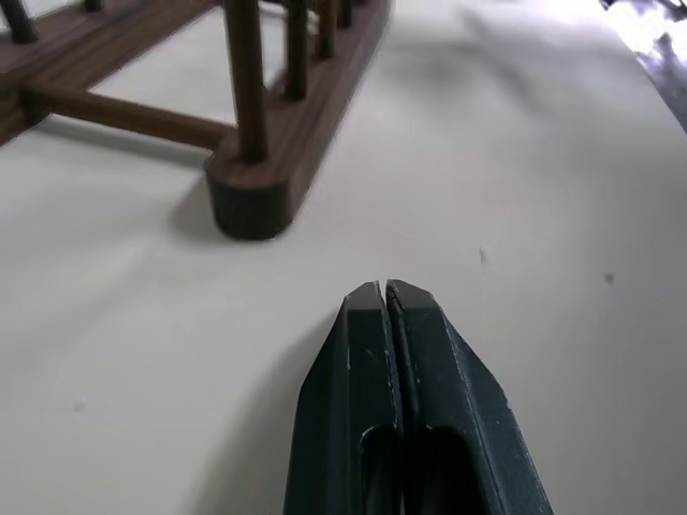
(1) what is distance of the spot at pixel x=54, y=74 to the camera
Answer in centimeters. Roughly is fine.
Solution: 15 centimeters from the camera.
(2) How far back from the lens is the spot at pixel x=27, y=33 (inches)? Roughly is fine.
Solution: It's about 6 inches away.
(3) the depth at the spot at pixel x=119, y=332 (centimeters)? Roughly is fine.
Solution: Its depth is about 10 centimeters.
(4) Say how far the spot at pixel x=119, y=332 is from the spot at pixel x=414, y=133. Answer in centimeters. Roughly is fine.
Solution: Looks like 13 centimeters.
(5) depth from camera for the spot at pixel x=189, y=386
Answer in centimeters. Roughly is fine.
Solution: About 9 centimeters from the camera.
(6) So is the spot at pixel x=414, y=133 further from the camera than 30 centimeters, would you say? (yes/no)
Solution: no
